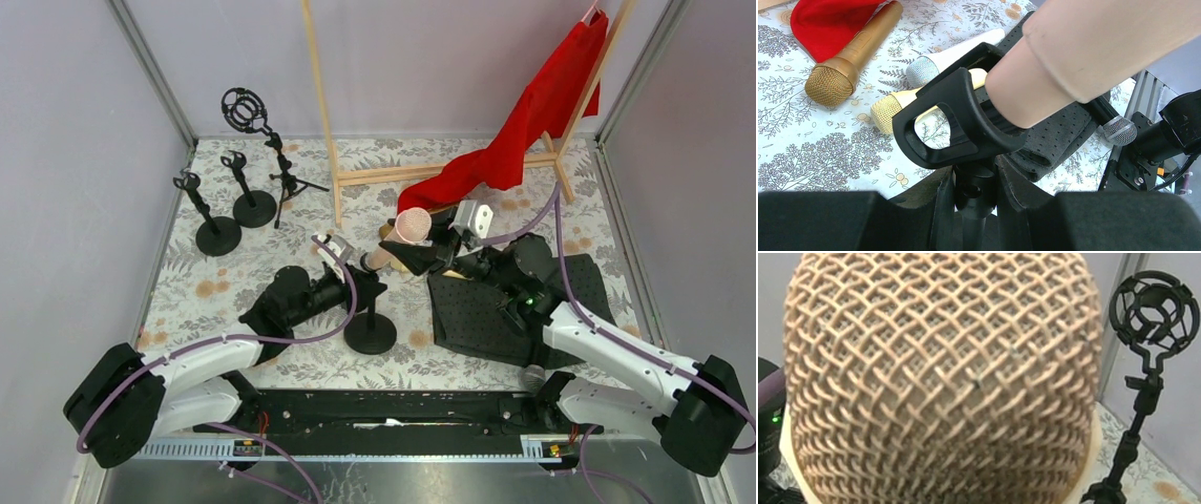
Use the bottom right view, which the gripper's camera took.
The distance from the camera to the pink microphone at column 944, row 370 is 6 cm.
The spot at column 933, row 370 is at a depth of 6 cm.
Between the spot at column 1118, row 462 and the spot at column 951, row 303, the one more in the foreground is the spot at column 951, row 303.
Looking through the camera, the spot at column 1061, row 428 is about 7 cm away.
